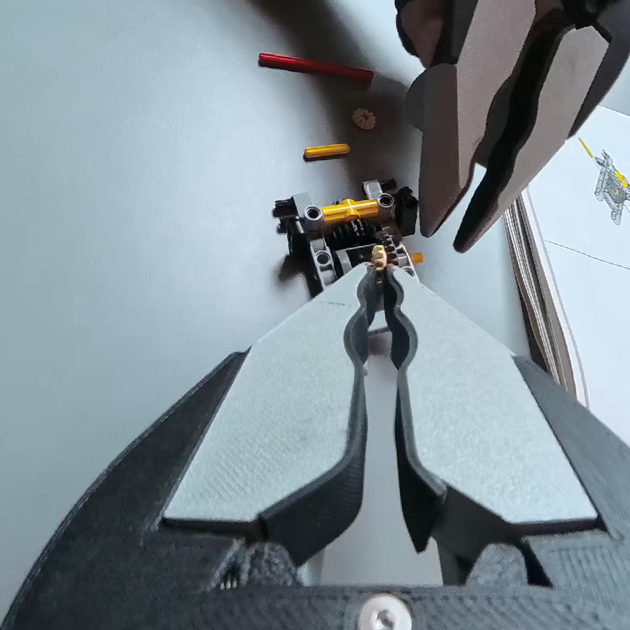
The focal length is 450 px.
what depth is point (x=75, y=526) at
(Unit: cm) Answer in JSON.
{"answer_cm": 7}

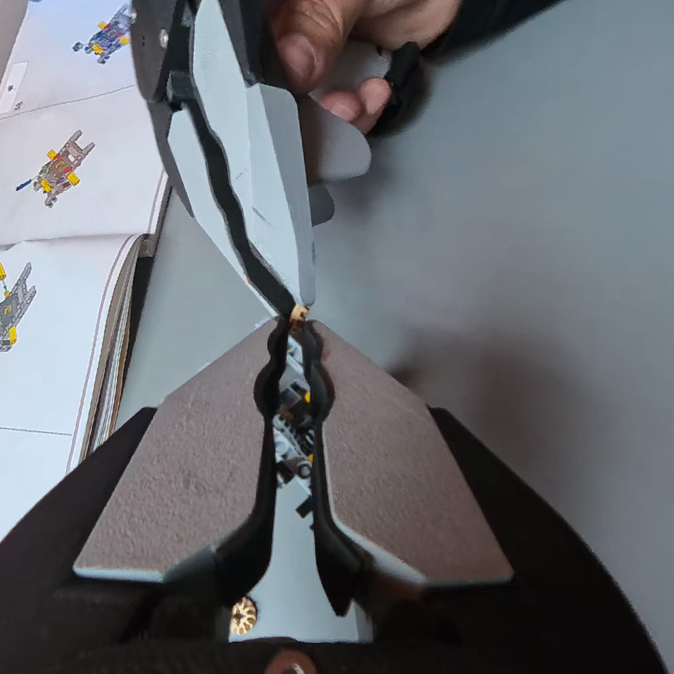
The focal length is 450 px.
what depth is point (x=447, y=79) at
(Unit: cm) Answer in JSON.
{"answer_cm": 25}

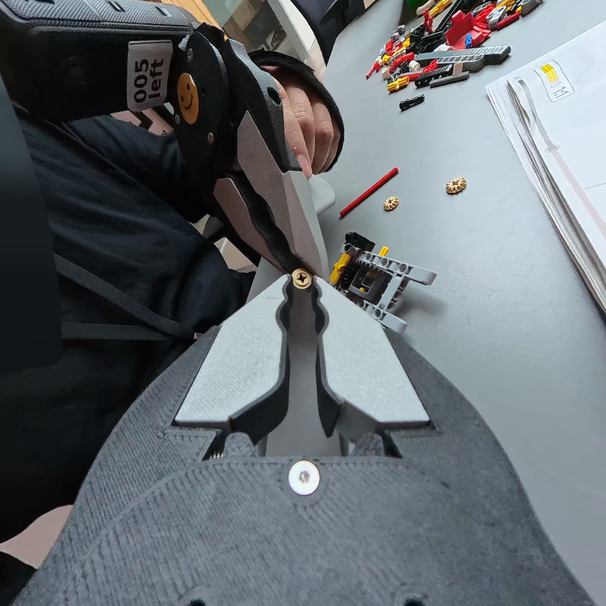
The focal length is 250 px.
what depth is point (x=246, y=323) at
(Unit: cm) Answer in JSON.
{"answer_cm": 10}

